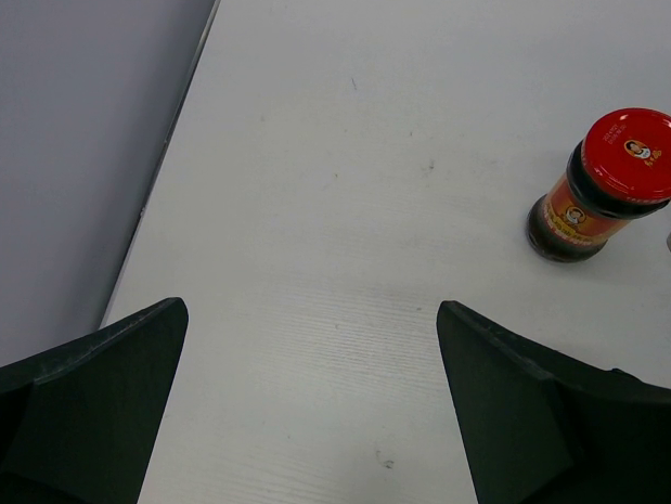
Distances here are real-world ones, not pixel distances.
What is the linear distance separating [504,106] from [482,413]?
0.405 meters

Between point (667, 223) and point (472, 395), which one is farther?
point (667, 223)

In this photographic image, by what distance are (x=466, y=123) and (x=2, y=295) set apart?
1.484 feet

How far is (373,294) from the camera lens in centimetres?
38.6

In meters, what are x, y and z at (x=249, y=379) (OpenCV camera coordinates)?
(-0.076, 0.113, 0.371)

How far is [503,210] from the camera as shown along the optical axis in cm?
39.9

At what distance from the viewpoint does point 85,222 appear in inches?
16.35

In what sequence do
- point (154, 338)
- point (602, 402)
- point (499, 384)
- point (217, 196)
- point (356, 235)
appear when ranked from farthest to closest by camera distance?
point (217, 196), point (356, 235), point (154, 338), point (499, 384), point (602, 402)

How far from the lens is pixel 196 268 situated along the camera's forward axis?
414 mm

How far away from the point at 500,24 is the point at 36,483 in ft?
1.813

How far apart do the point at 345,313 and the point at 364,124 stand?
20.3 centimetres

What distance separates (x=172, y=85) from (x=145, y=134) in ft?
0.254

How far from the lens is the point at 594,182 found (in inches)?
10.55

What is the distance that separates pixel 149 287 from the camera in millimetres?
412

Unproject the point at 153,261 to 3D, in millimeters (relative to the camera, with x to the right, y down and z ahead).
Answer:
(-184, 10, 422)

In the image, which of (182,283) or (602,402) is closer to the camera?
(602,402)

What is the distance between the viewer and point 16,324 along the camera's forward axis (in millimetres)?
356

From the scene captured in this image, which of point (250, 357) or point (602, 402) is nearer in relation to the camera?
point (602, 402)

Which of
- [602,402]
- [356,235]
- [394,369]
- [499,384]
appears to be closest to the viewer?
[602,402]

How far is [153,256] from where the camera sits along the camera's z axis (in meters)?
0.424

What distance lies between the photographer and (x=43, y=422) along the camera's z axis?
0.073 metres

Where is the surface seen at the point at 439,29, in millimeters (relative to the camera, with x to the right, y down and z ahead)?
(118, -252, 482)
